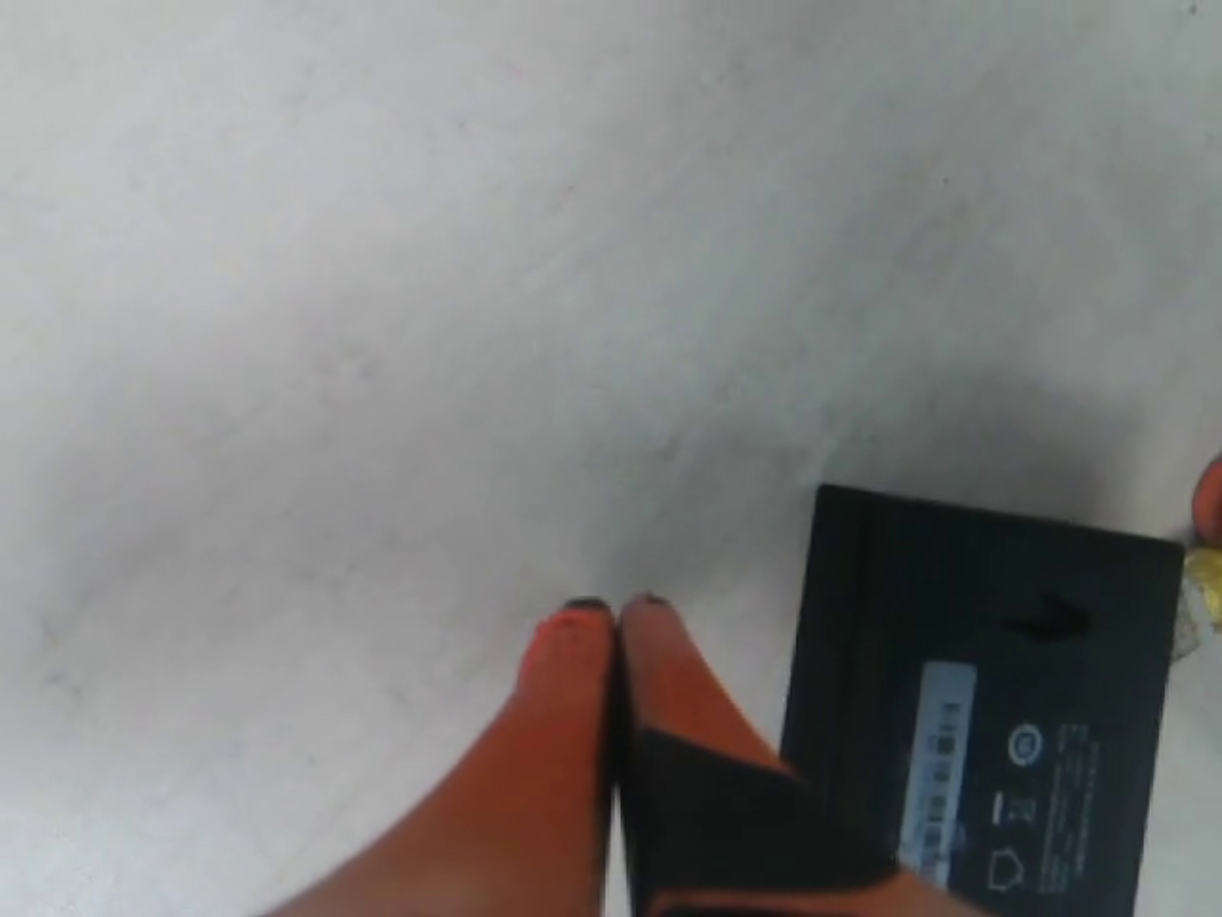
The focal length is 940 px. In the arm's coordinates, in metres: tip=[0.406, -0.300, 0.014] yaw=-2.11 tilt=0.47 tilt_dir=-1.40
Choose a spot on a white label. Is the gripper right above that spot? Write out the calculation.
White label: pixel (948, 682)
Going straight down, the gripper lands at: (575, 628)
Error right in the image ≈ 0.045 m
Error up in the image ≈ -0.005 m
Image right, in the arm's axes = (cos(yaw), sin(yaw)) = (cos(-2.11), sin(-2.11)) = (-0.513, -0.858)
Image up, in the arm's axes = (-sin(yaw), cos(yaw)) = (0.858, -0.513)
Move = error right × image right + error up × image up = 0.045 × (-0.513, -0.858) + (-0.005) × (0.858, -0.513) = (-0.027, -0.036) m
Goal = tip + move = (0.406, -0.300) + (-0.027, -0.036) = (0.379, -0.336) m
Distance to move = √((-0.027)² + (-0.036)²) = 0.045 m
Lined up (within 0.02 m)? 0.045 ≥ 0.02, so no
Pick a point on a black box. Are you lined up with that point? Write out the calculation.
Black box: pixel (982, 658)
Going straight down, the gripper lands at: (575, 628)
Error right in the image ≈ 0.051 m
Error up in the image ≈ -0.001 m
Image right, in the arm's axes = (cos(yaw), sin(yaw)) = (cos(-2.11), sin(-2.11)) = (-0.513, -0.858)
Image up, in the arm's axes = (-sin(yaw), cos(yaw)) = (0.858, -0.513)
Move = error right × image right + error up × image up = 0.051 × (-0.513, -0.858) + (-0.001) × (0.858, -0.513) = (-0.027, -0.043) m
Goal = tip + move = (0.406, -0.300) + (-0.027, -0.043) = (0.379, -0.343) m
Distance to move = √((-0.027)² + (-0.043)²) = 0.051 m
Lined up (within 0.02 m)? 0.051 ≥ 0.02, so no
